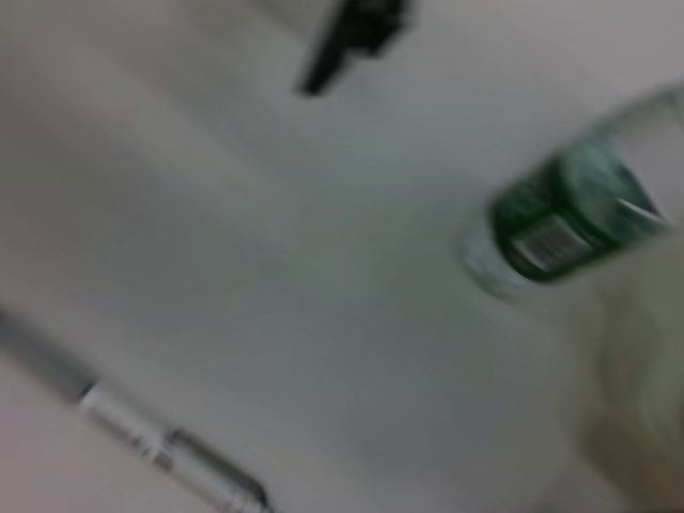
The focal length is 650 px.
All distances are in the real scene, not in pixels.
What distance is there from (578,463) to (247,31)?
28.3 cm

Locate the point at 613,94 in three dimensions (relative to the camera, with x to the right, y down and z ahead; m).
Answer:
(0.193, -0.119, 0.477)

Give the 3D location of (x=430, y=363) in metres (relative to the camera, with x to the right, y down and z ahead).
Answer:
(0.040, 0.052, 0.317)

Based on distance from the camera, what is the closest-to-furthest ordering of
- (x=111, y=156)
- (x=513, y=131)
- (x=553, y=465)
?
(x=111, y=156) → (x=553, y=465) → (x=513, y=131)

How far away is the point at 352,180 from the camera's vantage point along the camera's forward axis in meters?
0.339

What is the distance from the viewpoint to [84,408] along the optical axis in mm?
241

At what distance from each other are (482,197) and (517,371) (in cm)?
10.3

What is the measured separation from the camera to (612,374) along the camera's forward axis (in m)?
0.365

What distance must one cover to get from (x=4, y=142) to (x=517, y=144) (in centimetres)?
28.6

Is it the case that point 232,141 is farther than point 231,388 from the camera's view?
Yes

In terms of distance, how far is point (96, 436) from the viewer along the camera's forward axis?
23.9cm

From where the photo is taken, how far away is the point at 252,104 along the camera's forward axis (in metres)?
0.329

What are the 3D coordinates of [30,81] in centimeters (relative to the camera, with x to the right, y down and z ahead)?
(-13.7, -7.6, 28.0)

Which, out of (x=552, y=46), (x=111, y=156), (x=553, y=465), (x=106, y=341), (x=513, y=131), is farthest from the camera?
(x=552, y=46)

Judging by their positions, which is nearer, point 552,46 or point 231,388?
point 231,388

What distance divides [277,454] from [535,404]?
0.470ft

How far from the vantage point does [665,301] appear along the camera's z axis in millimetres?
389

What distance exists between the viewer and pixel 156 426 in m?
0.249

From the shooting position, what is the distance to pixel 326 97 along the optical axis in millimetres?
352

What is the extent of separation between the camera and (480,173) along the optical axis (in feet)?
1.260

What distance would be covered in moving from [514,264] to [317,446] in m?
0.131

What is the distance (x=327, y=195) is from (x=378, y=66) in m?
0.099

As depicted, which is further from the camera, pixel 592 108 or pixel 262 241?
pixel 592 108
